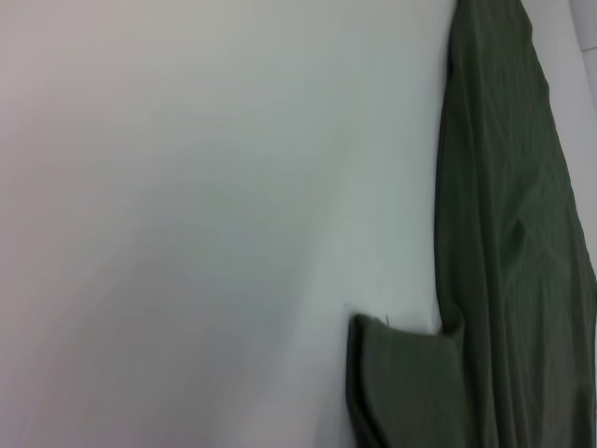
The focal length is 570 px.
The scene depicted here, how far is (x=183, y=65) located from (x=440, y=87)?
209 mm

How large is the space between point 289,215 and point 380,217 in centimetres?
6.6

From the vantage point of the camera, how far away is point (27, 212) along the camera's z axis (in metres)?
0.105

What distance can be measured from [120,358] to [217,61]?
8.4 centimetres

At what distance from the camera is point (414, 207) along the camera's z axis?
26.4 cm

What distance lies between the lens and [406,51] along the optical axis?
280mm

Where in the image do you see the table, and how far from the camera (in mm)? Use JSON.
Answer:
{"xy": [187, 234], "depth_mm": 139}

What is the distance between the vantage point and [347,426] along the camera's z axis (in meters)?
0.191

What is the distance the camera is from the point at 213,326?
0.142 metres

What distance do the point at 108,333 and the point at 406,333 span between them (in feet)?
0.475

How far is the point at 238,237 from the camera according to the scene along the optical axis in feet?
0.507

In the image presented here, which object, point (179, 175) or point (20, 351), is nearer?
point (20, 351)

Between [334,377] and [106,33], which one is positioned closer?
[106,33]

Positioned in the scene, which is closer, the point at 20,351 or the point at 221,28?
the point at 20,351

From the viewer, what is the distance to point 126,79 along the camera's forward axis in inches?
5.07

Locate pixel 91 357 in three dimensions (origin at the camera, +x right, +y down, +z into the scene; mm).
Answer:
(-39, 25, 113)

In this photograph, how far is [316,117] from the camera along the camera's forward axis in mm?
199

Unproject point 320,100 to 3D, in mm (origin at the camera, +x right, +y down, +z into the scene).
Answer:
(10, -45, 203)

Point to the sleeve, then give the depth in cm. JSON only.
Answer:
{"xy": [401, 378], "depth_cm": 22.3}
